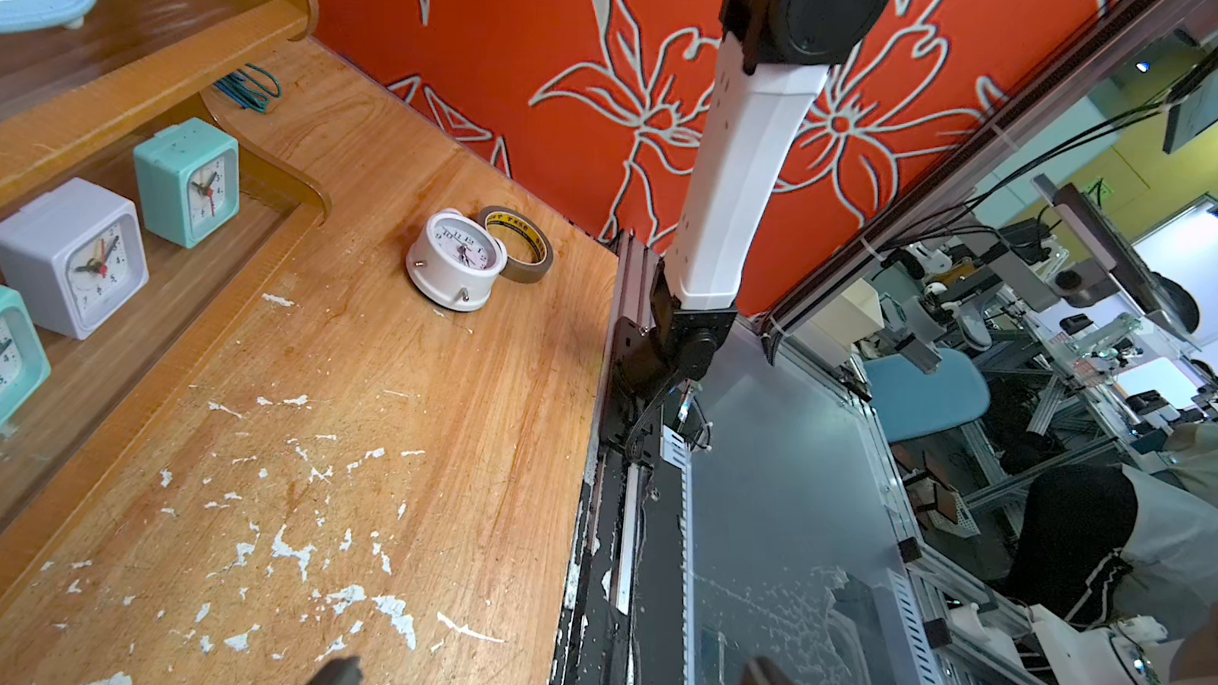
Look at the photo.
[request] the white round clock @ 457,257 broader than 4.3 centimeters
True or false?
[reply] True.
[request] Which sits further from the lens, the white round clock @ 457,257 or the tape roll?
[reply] tape roll
